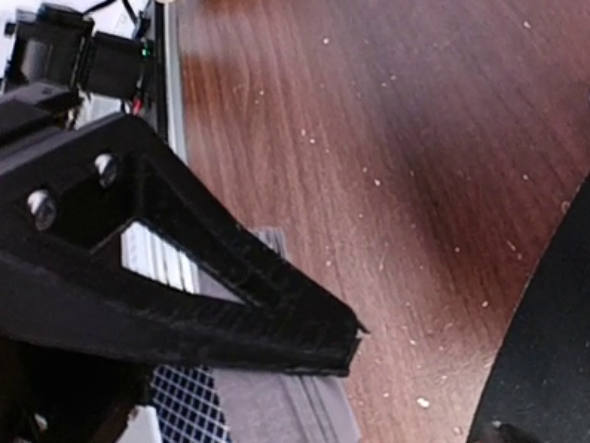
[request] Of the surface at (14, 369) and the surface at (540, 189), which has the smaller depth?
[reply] Looks like the surface at (14, 369).
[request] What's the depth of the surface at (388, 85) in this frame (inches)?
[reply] I'd estimate 8.2 inches.
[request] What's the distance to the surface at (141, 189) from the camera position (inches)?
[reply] Its depth is about 4.5 inches.
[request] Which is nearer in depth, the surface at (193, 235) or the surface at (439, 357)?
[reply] The surface at (193, 235) is nearer.
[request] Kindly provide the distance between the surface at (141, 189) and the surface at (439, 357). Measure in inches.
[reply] Around 4.8 inches.
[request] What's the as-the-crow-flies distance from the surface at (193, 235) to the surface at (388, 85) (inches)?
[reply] About 5.1 inches.
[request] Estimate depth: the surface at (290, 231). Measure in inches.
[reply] It's 10.2 inches away.
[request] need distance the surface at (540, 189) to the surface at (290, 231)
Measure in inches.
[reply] Looks like 5.4 inches.
